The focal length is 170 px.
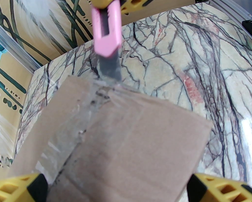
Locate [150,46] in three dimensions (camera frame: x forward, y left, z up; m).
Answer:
(0.378, -0.060, 0.132)

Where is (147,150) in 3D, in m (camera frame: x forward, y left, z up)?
(0.085, -0.012, -0.027)

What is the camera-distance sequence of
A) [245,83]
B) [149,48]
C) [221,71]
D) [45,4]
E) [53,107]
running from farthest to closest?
1. [45,4]
2. [149,48]
3. [221,71]
4. [245,83]
5. [53,107]

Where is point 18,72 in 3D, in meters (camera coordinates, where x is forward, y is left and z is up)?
(0.525, 0.418, 0.115)

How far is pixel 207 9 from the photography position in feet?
1.24

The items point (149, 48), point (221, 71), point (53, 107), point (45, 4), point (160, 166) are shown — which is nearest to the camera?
point (160, 166)

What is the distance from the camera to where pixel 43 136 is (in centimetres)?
11.2

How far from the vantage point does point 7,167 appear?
358mm

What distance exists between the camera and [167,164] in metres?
0.08

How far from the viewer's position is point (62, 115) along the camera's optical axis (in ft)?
0.38

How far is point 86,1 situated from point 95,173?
1.707 ft

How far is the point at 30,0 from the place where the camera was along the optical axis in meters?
0.39

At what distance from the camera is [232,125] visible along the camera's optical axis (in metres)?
0.22

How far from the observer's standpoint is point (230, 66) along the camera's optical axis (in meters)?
0.27

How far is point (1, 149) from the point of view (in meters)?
0.36

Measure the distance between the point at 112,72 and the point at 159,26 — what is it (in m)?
0.35

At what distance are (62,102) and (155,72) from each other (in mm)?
241

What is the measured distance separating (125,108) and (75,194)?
6.3cm

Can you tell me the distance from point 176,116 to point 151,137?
20 millimetres

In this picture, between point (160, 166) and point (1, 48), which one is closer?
point (160, 166)

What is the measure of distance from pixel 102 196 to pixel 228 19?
18.70 inches

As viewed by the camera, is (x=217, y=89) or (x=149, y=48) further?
(x=149, y=48)

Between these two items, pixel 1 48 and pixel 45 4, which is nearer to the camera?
pixel 45 4
